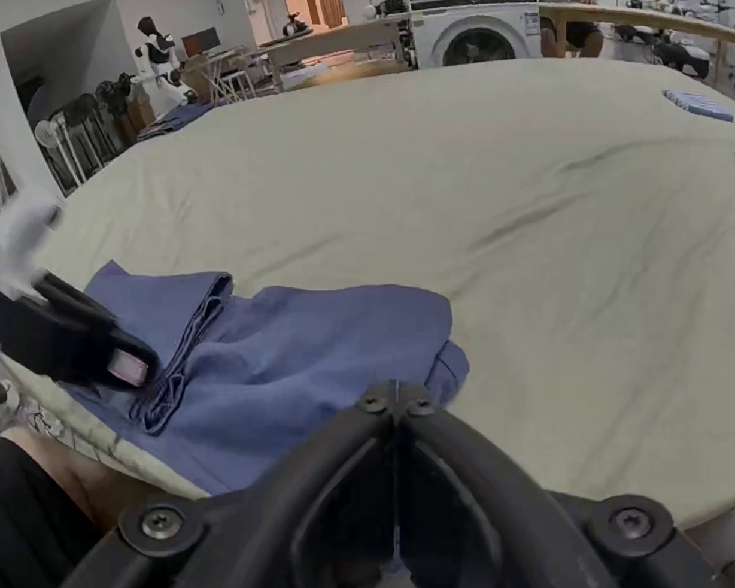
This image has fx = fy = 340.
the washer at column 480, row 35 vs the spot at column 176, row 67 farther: the spot at column 176, row 67
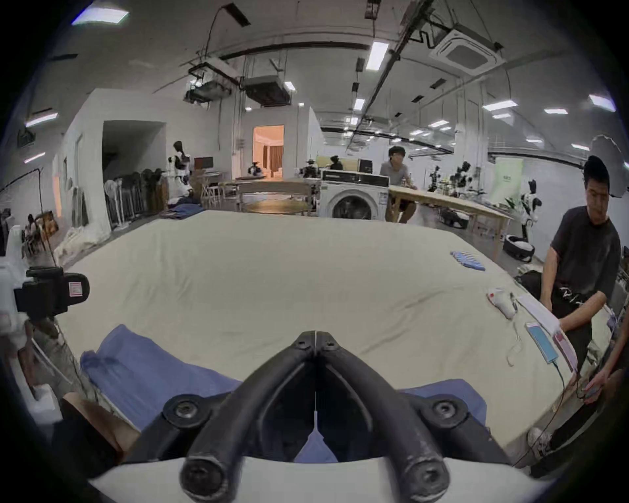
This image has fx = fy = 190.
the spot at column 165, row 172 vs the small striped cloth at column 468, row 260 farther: the spot at column 165, row 172
